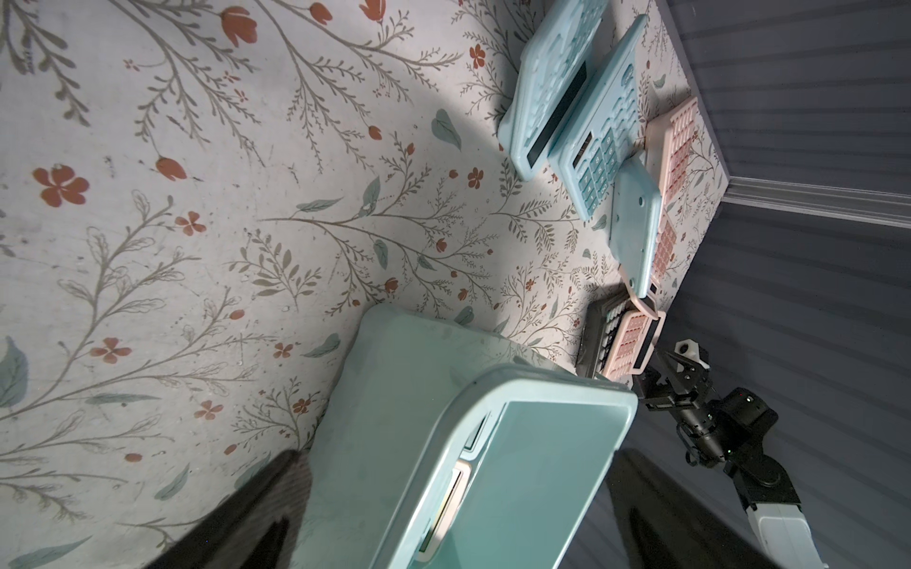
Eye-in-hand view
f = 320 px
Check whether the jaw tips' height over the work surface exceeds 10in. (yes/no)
No.

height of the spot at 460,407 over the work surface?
5.5in.

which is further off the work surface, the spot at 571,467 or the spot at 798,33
The spot at 571,467.

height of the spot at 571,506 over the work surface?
5.3in.

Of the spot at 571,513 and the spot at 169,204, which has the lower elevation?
The spot at 169,204.

